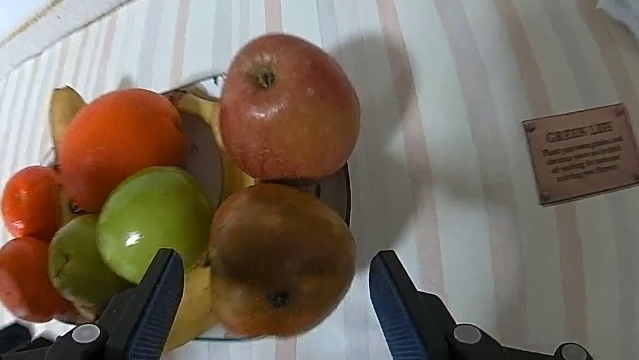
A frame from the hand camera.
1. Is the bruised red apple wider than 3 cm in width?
yep
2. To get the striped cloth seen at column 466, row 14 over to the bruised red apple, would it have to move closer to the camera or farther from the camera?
closer
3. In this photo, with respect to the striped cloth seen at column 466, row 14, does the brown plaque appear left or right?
right
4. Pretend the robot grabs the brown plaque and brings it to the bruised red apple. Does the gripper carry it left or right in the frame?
left
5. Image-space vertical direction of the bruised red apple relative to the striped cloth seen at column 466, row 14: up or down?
down
